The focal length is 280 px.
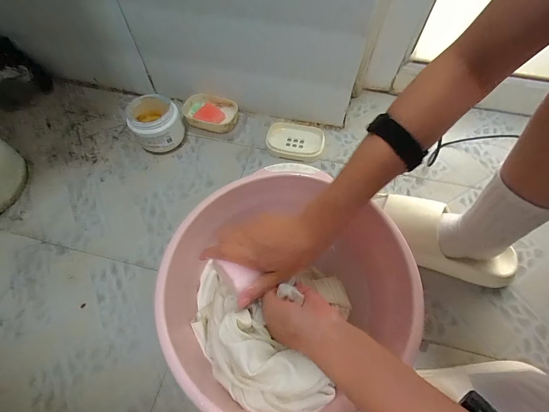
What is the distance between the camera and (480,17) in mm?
245

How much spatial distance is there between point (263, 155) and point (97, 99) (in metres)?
0.463

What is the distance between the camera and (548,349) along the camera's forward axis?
407mm

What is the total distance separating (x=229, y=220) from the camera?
1.393ft

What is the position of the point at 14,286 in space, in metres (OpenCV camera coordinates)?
(-0.428, 0.132, 0.458)

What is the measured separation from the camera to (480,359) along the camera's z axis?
0.396 metres

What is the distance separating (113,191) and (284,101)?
0.395 meters

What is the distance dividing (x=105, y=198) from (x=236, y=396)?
0.437 m

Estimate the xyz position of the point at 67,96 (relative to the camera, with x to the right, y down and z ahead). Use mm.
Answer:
(-512, -271, 686)

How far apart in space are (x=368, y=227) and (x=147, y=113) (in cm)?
50.3

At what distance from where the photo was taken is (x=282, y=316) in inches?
11.61

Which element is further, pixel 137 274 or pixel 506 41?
pixel 137 274

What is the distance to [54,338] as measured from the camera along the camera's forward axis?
0.414m

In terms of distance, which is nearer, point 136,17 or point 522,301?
point 522,301

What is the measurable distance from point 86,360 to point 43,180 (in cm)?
36.5

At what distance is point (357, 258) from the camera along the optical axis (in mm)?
410

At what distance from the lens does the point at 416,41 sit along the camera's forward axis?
1.896 ft

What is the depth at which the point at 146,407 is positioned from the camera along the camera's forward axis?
1.240 feet

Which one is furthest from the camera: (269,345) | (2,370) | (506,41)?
(2,370)

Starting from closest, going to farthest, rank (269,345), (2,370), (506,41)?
(506,41) < (269,345) < (2,370)

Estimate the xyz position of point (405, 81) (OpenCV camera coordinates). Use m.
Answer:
(0.306, -0.292, 0.650)

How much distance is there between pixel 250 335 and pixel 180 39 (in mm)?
539
